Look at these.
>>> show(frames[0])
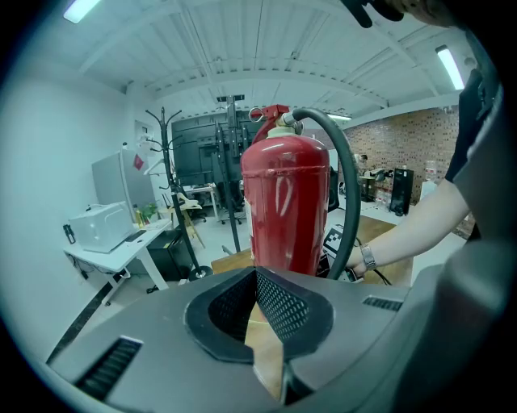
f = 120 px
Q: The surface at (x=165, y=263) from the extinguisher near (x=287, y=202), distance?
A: 1457 mm.
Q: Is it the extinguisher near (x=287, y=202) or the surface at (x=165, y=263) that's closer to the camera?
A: The extinguisher near (x=287, y=202).
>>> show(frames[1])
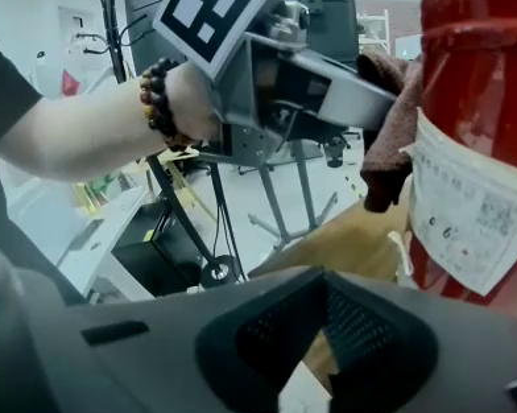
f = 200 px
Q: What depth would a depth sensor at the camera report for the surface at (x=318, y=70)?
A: 103 mm.
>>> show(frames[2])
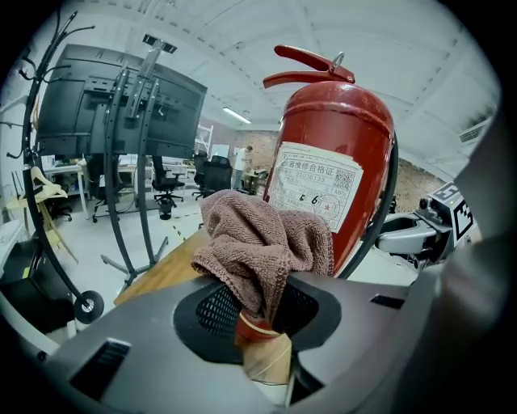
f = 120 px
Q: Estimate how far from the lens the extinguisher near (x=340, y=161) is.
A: 76 mm.
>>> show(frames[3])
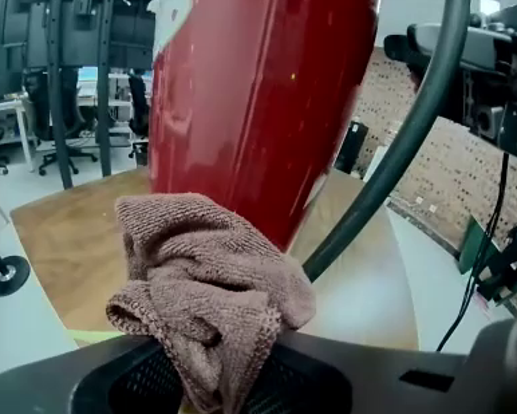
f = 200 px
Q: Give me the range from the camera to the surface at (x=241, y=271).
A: 87 mm.
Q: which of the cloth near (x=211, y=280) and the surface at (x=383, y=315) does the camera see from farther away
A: The surface at (x=383, y=315).
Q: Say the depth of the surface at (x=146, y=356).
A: 58 mm.
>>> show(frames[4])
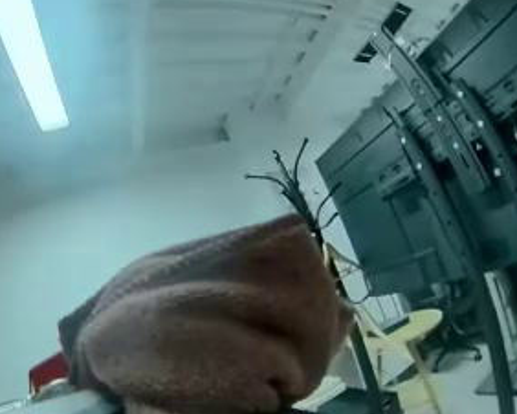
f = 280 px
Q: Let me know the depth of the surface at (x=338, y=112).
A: 3550 mm.
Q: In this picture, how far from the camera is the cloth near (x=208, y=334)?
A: 71 mm.
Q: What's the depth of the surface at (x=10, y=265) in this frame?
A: 1505 mm.
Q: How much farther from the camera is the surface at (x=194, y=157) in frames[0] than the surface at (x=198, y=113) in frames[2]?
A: 224 mm.
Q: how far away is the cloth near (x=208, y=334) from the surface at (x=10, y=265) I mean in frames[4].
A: 2345 mm.
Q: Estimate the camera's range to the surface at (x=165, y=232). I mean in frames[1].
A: 1185 mm.
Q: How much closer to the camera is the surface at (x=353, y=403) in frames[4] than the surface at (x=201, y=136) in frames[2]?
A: 2001 mm.
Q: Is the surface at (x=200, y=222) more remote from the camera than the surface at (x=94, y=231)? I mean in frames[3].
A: No.
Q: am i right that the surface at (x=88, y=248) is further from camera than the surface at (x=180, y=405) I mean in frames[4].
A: Yes.
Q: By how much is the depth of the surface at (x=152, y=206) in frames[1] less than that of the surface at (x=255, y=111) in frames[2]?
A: 2130 mm.
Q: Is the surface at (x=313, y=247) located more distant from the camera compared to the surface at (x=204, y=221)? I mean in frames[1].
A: No.
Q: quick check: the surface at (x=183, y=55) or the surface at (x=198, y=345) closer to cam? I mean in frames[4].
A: The surface at (x=198, y=345).
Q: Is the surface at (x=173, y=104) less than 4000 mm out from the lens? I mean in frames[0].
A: Yes.
